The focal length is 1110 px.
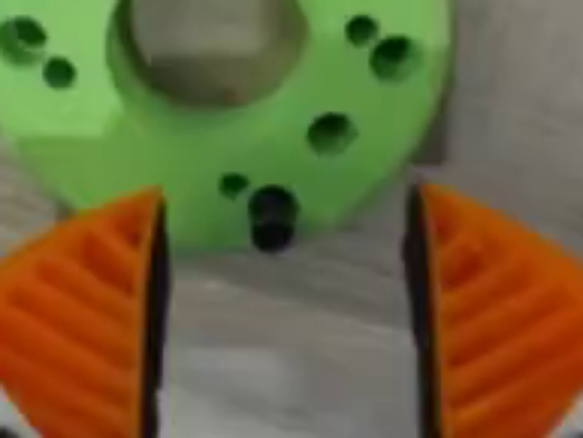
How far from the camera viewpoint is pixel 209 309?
25.5 centimetres

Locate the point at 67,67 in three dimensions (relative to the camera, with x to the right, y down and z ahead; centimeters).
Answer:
(-4.4, -3.0, 21.4)

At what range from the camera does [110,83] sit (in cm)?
20.9

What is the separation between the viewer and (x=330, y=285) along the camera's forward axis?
252mm

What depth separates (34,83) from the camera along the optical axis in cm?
20.9

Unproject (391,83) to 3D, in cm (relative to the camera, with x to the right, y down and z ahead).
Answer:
(1.9, -2.6, 21.1)

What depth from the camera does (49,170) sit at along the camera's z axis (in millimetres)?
218

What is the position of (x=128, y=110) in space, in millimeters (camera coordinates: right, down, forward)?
(-32, -21, 213)

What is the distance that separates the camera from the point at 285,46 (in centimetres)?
22.3

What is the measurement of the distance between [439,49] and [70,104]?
0.071 m

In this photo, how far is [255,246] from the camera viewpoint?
0.223 metres

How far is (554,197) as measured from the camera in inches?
9.56

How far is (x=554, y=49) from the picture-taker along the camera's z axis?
8.93 inches
